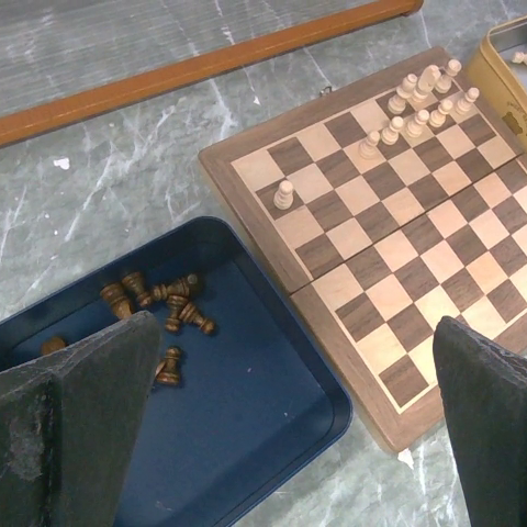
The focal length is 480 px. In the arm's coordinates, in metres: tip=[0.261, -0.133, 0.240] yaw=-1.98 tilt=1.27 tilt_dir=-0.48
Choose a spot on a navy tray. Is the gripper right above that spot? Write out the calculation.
Navy tray: pixel (238, 427)
Going straight down, the gripper lands at: (238, 397)
Gap right in the picture ≈ 0.001 m
Gap up in the picture ≈ -0.022 m
Picture right, in the arm's axes = (cos(yaw), sin(yaw)) = (cos(-1.98), sin(-1.98)) = (-0.398, -0.917)
Picture up, in the arm's axes = (-sin(yaw), cos(yaw)) = (0.917, -0.398)
Move = gap right · picture right + gap up · picture up = 0.001 · (-0.398, -0.917) + (-0.022) · (0.917, -0.398) = (-0.021, 0.008) m
New position = tip + move = (0.261, -0.133) + (-0.021, 0.008) = (0.240, -0.125) m
Length of the move = √((-0.021)² + 0.008²) = 0.022 m
Lined up (within 0.02 m)? 0.022 ≥ 0.02, so no
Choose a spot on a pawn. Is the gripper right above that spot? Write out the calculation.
Pawn: pixel (190, 315)
Going straight down, the gripper lands at: (238, 397)
Gap right in the picture ≈ -0.042 m
Gap up in the picture ≈ 0.057 m
Picture right, in the arm's axes = (cos(yaw), sin(yaw)) = (cos(-1.98), sin(-1.98)) = (-0.398, -0.917)
Picture up, in the arm's axes = (-sin(yaw), cos(yaw)) = (0.917, -0.398)
Move = gap right · picture right + gap up · picture up = -0.042 · (-0.398, -0.917) + 0.057 · (0.917, -0.398) = (0.069, 0.016) m
New position = tip + move = (0.261, -0.133) + (0.069, 0.016) = (0.330, -0.117) m
Length of the move = √(0.069² + 0.016²) = 0.071 m
Lined up (within 0.02 m)? 0.071 ≥ 0.02, so no
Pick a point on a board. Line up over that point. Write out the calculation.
Board: pixel (426, 233)
Going straight down, the gripper lands at: (238, 397)
Gap right in the picture ≈ 0.151 m
Gap up in the picture ≈ 0.142 m
Picture right, in the arm's axes = (cos(yaw), sin(yaw)) = (cos(-1.98), sin(-1.98)) = (-0.398, -0.917)
Picture up, in the arm's axes = (-sin(yaw), cos(yaw)) = (0.917, -0.398)
Move = gap right · picture right + gap up · picture up = 0.151 · (-0.398, -0.917) + 0.142 · (0.917, -0.398) = (0.070, -0.195) m
New position = tip + move = (0.261, -0.133) + (0.070, -0.195) = (0.331, -0.328) m
Length of the move = √(0.070² + (-0.195)²) = 0.207 m
Lined up to begin with (within 0.02 m)? 0.207 ≥ 0.02, so no
